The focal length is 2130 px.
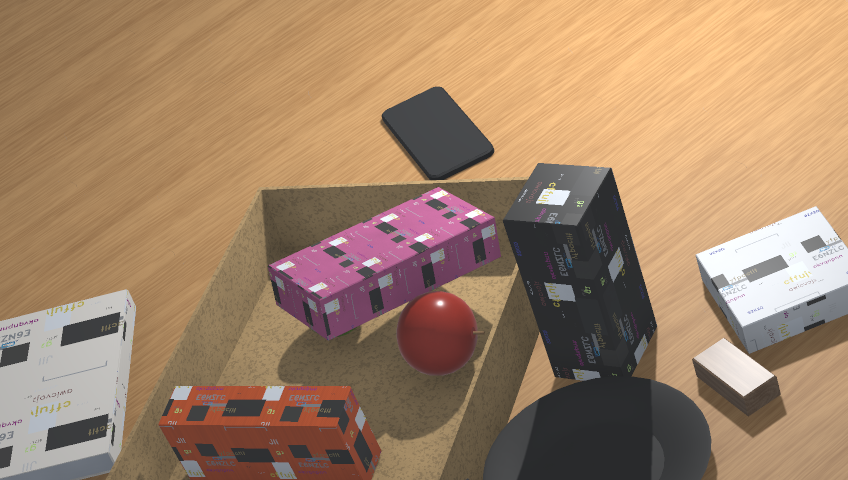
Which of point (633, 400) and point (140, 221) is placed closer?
point (633, 400)

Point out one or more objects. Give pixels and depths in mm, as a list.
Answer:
- phone (437,134): 2149 mm

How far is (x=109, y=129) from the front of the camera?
234.8 cm

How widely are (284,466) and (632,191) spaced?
444mm

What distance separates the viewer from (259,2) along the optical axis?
2470 mm

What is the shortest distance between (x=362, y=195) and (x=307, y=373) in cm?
18.8

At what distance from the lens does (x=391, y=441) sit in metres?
1.825

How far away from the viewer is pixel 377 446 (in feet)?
5.925

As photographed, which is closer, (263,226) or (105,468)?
(105,468)

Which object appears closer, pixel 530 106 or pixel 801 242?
pixel 801 242

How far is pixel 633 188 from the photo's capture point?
2.005m

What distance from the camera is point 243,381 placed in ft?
6.374

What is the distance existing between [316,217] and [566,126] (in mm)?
269

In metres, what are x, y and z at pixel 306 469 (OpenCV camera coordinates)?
(-0.099, 0.193, 1.787)

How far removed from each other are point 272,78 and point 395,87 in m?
0.160

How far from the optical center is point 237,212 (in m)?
2.157

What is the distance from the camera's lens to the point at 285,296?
1.859 meters

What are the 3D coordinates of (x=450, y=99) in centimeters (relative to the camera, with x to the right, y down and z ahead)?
(2.7, -14.4, 219.1)
